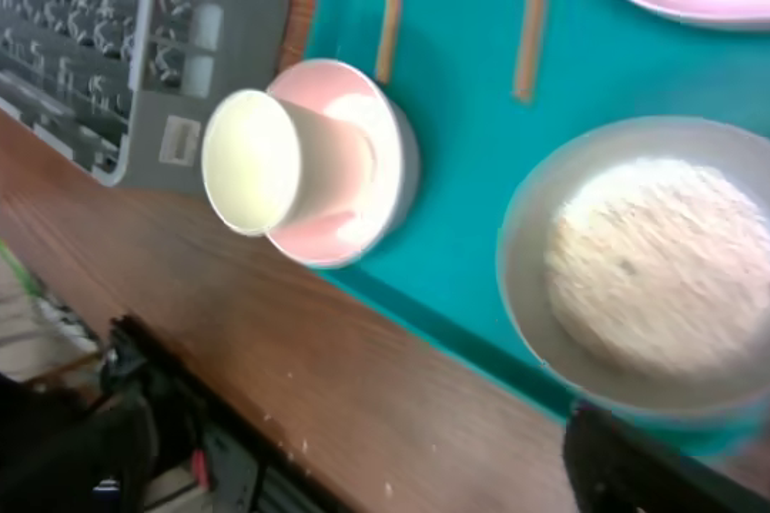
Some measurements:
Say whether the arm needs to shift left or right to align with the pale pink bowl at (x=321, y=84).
left
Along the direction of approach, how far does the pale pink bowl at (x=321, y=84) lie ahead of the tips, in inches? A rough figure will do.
8
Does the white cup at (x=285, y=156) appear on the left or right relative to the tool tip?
left
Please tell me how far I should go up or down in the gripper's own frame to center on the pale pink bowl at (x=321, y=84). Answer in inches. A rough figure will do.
up: 2
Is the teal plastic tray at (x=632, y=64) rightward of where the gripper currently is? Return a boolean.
true
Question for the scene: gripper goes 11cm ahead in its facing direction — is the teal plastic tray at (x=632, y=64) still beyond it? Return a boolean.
true
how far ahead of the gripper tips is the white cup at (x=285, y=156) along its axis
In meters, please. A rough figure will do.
0.16
